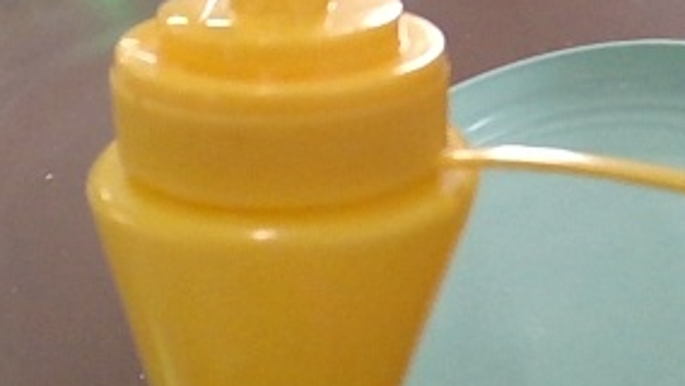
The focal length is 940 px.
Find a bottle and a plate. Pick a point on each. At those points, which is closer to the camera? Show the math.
Bottle: pixel (273, 194), depth ≈ 9.1 cm
Plate: pixel (621, 334), depth ≈ 26.6 cm
Depths: 9.1 < 26.6
Answer: bottle
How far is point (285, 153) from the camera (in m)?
0.090
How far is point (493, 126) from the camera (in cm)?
36.3
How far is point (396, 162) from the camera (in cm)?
9.4
